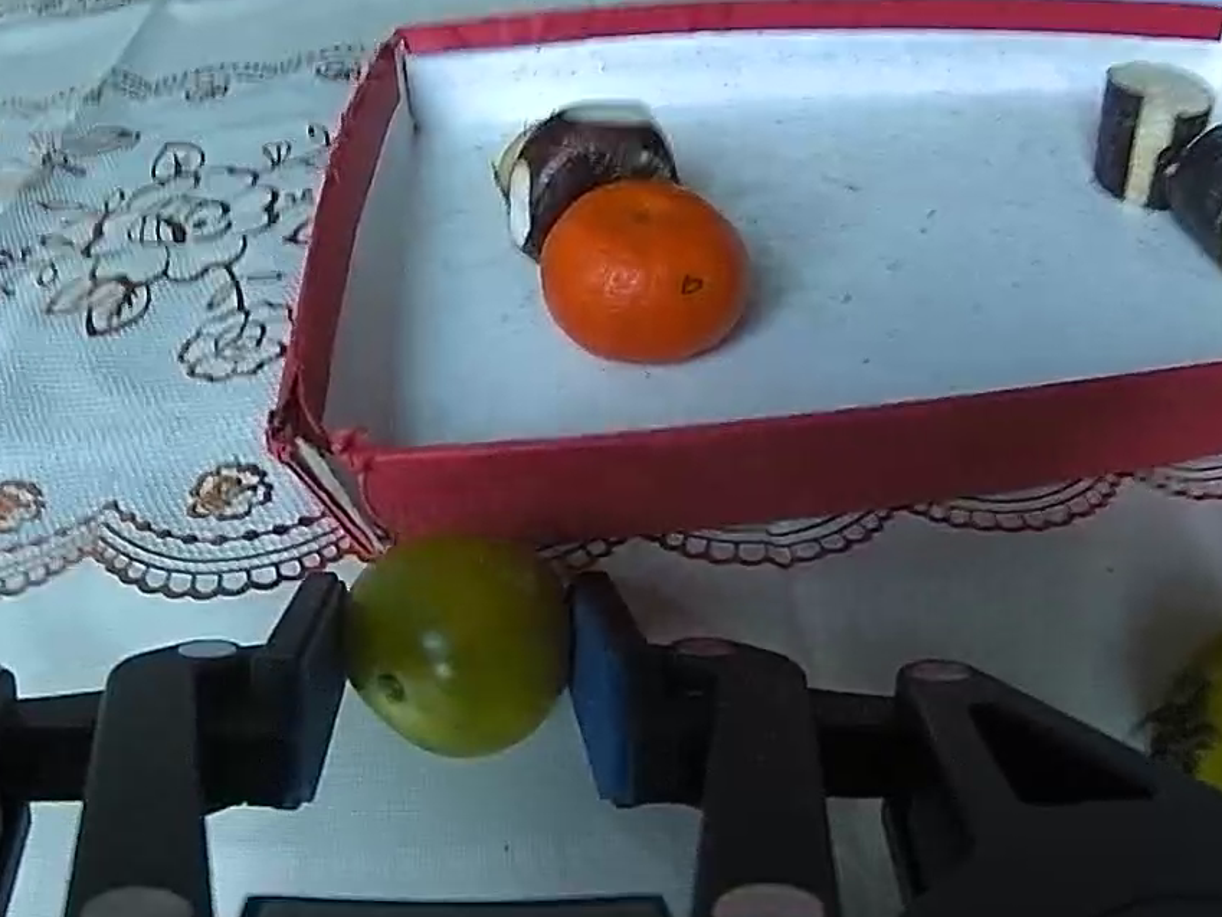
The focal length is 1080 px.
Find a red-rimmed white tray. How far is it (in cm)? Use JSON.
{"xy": [966, 321], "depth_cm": 23.6}
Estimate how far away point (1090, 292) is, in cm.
23.7
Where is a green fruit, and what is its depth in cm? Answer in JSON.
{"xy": [454, 626], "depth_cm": 13.5}
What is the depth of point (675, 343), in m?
0.224
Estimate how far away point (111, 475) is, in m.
0.226
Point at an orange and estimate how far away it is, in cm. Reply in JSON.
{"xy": [638, 269], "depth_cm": 21.9}
